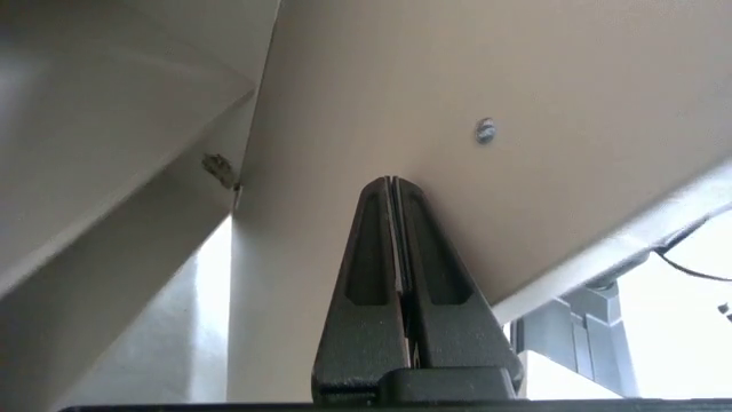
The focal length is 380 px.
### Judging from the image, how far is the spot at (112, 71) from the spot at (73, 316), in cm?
32.7 centimetres

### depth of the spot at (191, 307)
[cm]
69.4 centimetres

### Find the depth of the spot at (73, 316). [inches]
19.4 inches

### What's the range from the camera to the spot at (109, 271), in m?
0.539 metres

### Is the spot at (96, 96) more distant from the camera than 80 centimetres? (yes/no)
no

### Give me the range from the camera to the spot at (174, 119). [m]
0.403 metres

